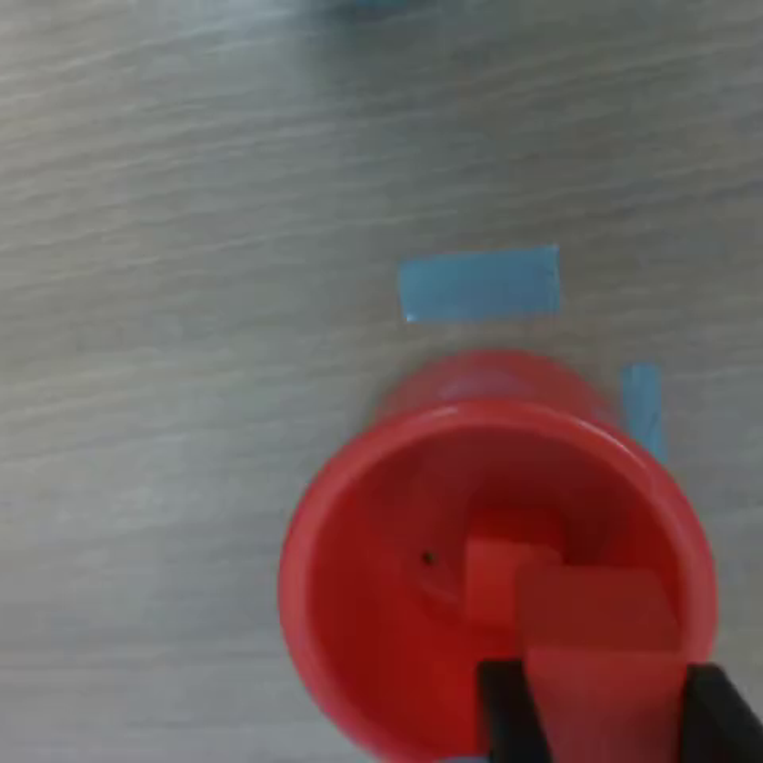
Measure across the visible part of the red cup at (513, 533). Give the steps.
Actual span ~ 9.2 cm
Edges: (283, 629), (665, 471)
Span in the image = sqrt((665 - 283)**2 + (629 - 471)**2) = 413 px
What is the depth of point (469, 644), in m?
0.266
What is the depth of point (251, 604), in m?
0.303
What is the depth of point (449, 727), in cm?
23.4
